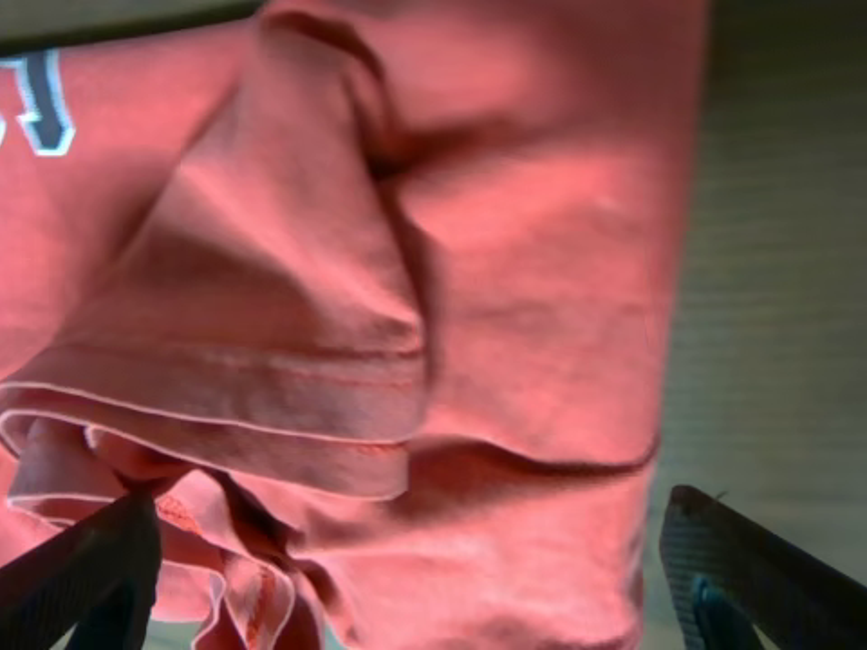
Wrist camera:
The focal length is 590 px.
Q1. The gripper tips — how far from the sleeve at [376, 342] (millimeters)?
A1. 53

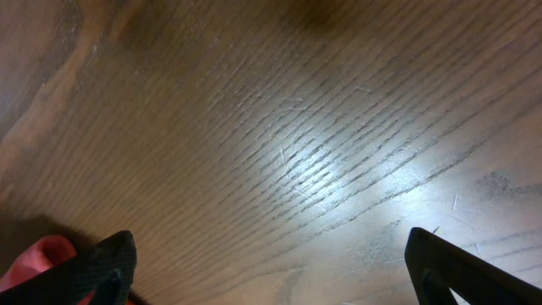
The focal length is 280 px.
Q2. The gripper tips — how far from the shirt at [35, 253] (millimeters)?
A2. 210

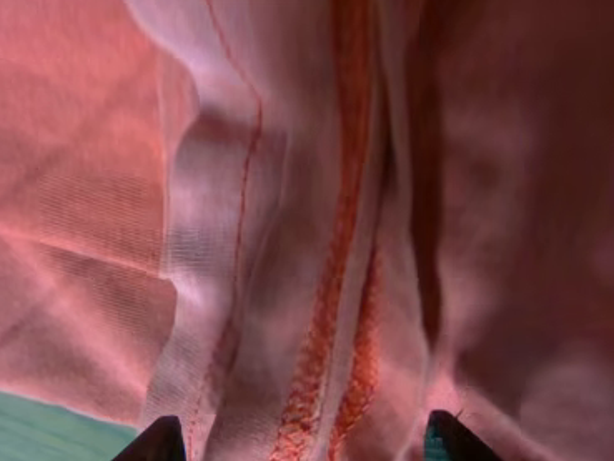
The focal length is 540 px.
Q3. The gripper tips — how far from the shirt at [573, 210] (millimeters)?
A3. 62

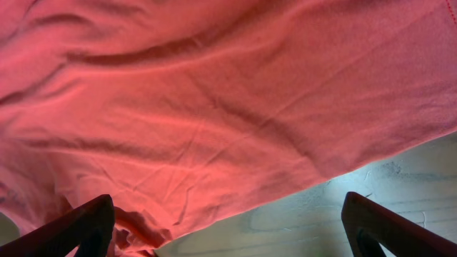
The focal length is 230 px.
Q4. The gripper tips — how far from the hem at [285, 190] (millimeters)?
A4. 161

